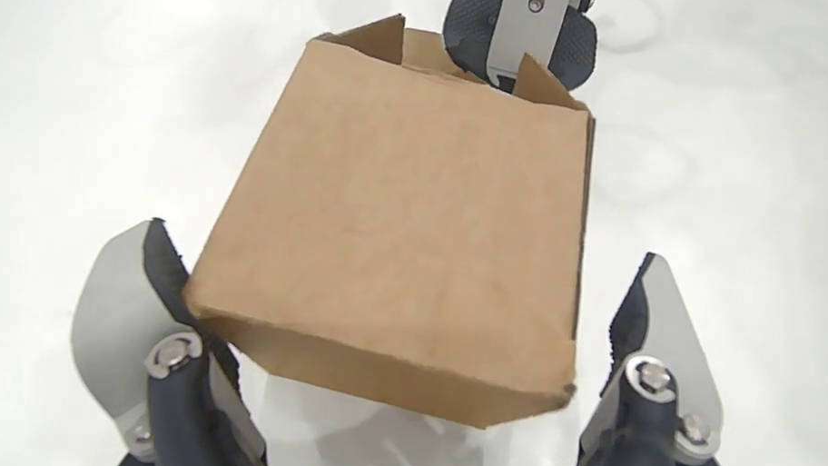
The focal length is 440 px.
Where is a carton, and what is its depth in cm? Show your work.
Position in the image: (395, 245)
Opposite edges: (244, 170), (581, 259)
Apparent span = √((581 − 244)² + (259 − 170)²) = 349 px
Physical span ≈ 7.9 cm
Depth = focal length × physical span ÷ apparent span = 440 × 7.9 ÷ 349 = 10.0 cm
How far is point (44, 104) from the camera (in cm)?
19.9
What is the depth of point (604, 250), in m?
0.195
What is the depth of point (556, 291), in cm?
9.4
